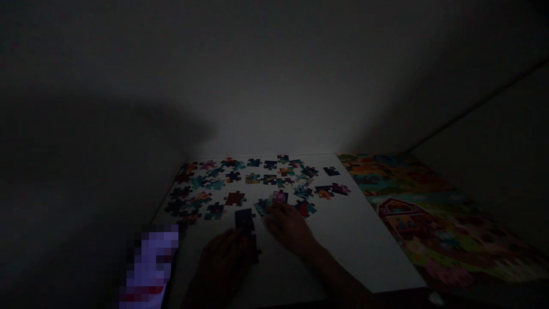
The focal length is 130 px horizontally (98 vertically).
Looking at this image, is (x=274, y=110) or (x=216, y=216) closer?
(x=216, y=216)

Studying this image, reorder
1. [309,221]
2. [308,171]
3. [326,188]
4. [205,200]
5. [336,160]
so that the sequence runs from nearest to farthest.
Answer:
[309,221] < [205,200] < [326,188] < [308,171] < [336,160]

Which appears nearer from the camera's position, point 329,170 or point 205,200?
point 205,200

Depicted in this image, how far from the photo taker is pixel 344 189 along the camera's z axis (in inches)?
16.54

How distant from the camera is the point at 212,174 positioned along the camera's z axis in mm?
455

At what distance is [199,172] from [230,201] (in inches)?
7.19

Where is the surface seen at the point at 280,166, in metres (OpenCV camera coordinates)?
(0.030, 0.054, 0.492)

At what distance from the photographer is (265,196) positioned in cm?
39.4

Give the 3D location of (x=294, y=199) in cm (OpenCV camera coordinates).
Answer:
(6.3, 17.2, 38.6)

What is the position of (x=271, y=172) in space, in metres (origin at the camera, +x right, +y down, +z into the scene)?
(-0.001, 0.082, 0.468)

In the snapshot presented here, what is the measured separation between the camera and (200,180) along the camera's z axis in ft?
1.44

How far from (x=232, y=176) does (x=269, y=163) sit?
0.472 ft

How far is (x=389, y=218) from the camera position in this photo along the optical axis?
13.93 inches

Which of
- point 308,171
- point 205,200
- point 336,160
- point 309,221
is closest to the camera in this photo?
point 309,221

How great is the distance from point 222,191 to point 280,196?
17.8cm

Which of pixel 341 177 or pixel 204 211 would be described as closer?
pixel 204 211

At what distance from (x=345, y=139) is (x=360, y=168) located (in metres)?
0.17

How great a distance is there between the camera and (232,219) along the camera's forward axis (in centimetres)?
34.1

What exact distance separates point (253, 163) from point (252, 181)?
0.10 m

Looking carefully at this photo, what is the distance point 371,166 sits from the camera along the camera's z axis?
1.649 feet

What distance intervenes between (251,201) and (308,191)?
174 millimetres

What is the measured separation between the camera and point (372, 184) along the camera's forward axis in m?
0.44

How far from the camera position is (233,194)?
15.60 inches
